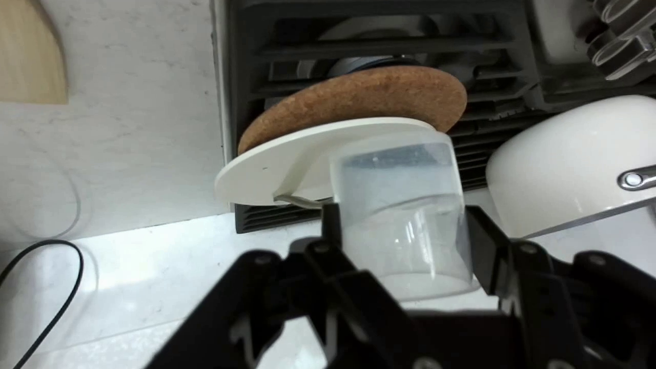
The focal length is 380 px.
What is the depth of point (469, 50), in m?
0.230
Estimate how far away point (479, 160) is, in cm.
51.1
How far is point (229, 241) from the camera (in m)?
0.636
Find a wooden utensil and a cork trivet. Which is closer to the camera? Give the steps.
Wooden utensil: pixel (33, 69), depth ~ 21.9 cm
Cork trivet: pixel (417, 93), depth ~ 24.5 cm
Depths: 21.9 < 24.5
Closer to the camera: wooden utensil
